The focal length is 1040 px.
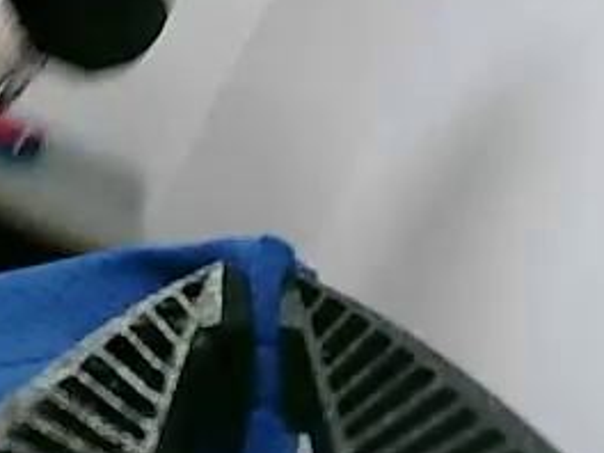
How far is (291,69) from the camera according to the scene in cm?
146.8

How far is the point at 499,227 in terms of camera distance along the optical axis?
825 millimetres

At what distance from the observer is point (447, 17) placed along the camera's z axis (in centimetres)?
107.7

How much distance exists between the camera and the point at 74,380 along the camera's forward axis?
10.9 cm

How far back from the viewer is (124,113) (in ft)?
5.71

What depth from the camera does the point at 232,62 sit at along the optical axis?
1.69 metres

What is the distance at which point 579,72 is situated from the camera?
2.656 feet

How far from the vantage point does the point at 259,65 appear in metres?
1.63

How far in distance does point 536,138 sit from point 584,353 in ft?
0.71

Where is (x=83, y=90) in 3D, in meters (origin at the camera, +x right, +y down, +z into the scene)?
(-0.366, -0.228, 1.735)

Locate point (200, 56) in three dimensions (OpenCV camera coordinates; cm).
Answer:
(-16.8, -27.9, 169.0)

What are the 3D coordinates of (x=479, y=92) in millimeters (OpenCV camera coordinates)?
(163, -122, 942)

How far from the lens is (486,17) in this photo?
3.257ft
